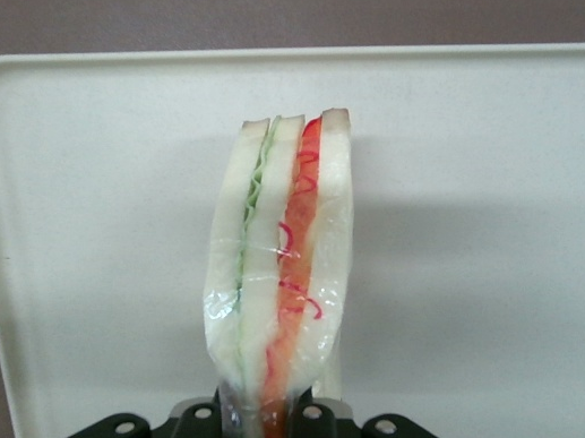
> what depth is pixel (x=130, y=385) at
About 26.0 cm from the camera.
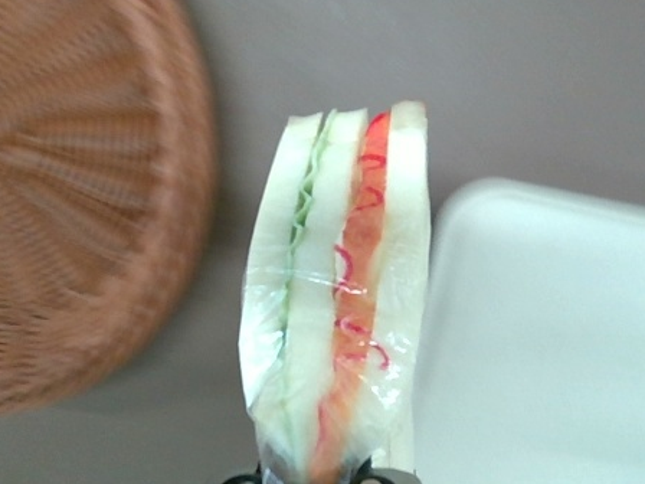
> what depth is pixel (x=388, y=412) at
About 12.5 cm from the camera.
